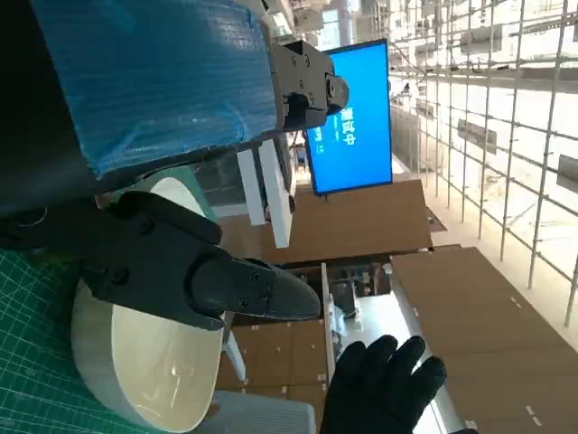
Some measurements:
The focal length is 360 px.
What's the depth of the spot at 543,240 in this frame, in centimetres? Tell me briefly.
The spot at 543,240 is at a depth of 329.5 centimetres.
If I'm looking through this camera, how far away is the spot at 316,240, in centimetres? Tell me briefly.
Relative to the camera, the spot at 316,240 sits at a depth of 346.0 centimetres.
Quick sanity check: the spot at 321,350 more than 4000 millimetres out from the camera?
No.
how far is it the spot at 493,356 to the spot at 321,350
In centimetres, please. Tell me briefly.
The distance from the spot at 493,356 to the spot at 321,350 is 108.8 centimetres.
